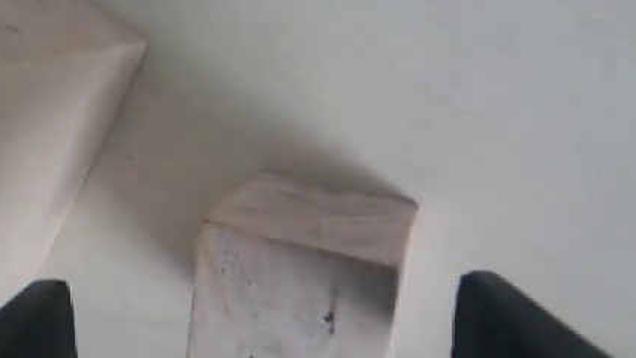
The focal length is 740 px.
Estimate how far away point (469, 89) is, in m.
0.16
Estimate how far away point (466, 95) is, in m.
0.16
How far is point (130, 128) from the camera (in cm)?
18.6
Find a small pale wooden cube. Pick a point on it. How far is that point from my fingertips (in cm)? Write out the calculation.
Where the fingertips would meet: at (264, 331), depth ≈ 12.0 cm
Small pale wooden cube: at (298, 259), depth ≈ 13.5 cm
Ahead = object depth - fingertip depth = 13.5 - 12.0 = 1.5 cm
Right of the fingertips ≈ 0.6 cm
Down from the fingertips ≈ -0.9 cm
Straight-line distance = √(ahead² + right² + down²) = √(1.5² + 0.6² + (-0.9)²) = 1.8 cm
